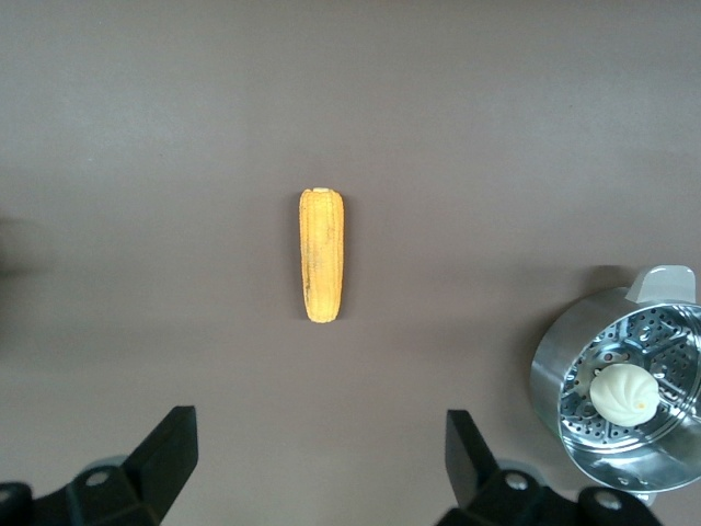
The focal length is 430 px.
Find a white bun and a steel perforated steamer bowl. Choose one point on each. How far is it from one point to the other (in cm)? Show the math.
White bun: pixel (621, 393), depth ~ 51.8 cm
Steel perforated steamer bowl: pixel (552, 385), depth ~ 49.5 cm
Gap across the image ~ 9.9 cm
Depth gap = 51.8 - 49.5 = 2.3 cm
Distance = sqrt(gap across the image**2 + depth gap**2) = sqrt(9.9**2 + 2.3**2) = 10.2 cm
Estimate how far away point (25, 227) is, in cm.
50.1
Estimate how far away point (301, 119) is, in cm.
48.6
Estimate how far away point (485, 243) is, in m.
0.521
